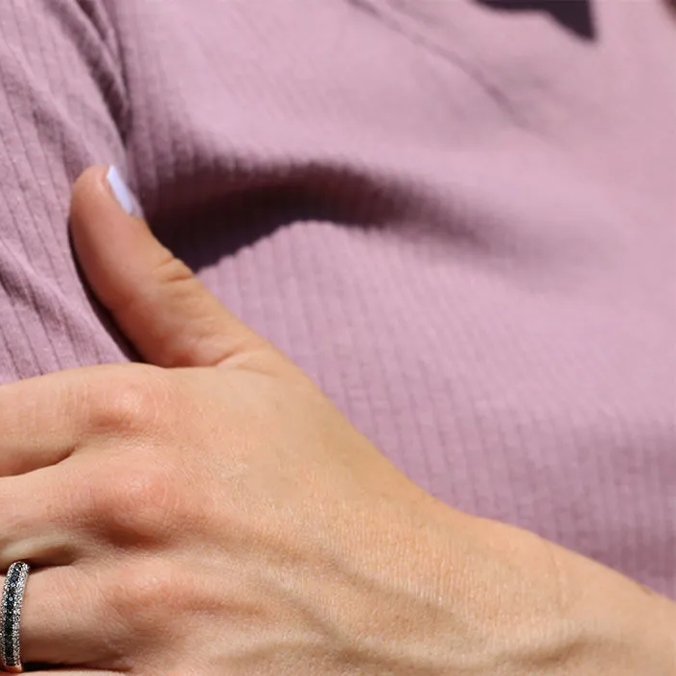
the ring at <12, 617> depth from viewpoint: 327 mm
